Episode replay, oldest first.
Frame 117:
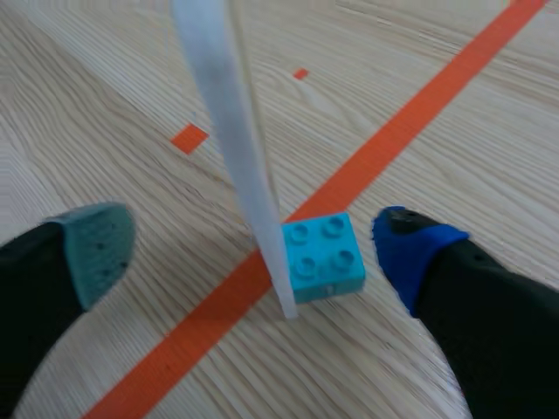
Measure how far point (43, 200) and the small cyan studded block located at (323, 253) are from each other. Approximately 7.3 in.
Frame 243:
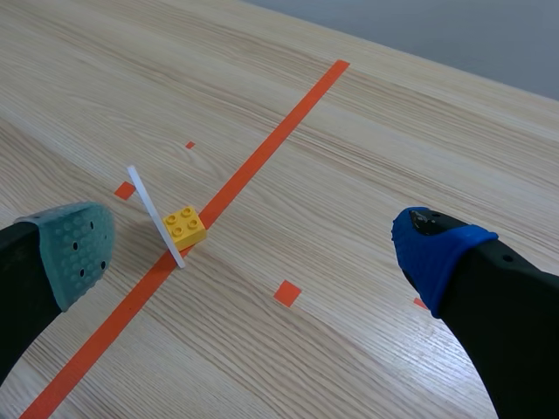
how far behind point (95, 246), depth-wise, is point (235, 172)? Approximately 11.3 in.
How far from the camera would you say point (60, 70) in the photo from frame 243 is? Approximately 19.6 in.
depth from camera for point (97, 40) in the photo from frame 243 Approximately 21.0 in.
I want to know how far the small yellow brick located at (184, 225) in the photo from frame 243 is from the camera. Approximately 13.0 in.
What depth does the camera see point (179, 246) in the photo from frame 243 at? Approximately 12.9 in.
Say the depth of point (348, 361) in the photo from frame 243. Approximately 11.1 in.
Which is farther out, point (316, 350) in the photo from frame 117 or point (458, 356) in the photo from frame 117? Point (316, 350) in the photo from frame 117.
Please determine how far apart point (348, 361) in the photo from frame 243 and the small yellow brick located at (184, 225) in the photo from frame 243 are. Approximately 7.5 in.
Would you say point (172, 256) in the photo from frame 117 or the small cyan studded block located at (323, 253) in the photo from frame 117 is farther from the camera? Point (172, 256) in the photo from frame 117.
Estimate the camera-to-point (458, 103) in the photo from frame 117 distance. Approximately 8.1 in.
